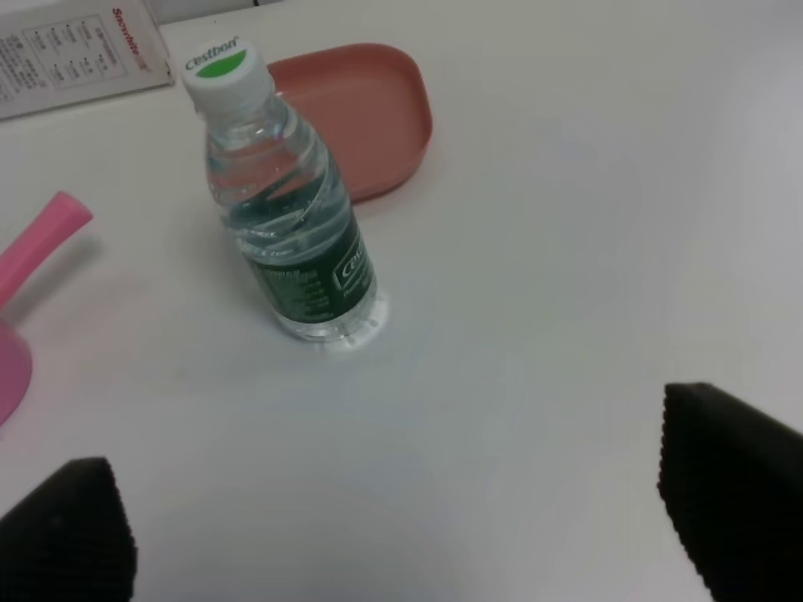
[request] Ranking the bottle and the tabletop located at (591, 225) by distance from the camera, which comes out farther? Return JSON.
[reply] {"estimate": "tabletop"}
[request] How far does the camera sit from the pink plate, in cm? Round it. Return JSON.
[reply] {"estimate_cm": 48}
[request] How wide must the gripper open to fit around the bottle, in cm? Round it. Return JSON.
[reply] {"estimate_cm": 5}
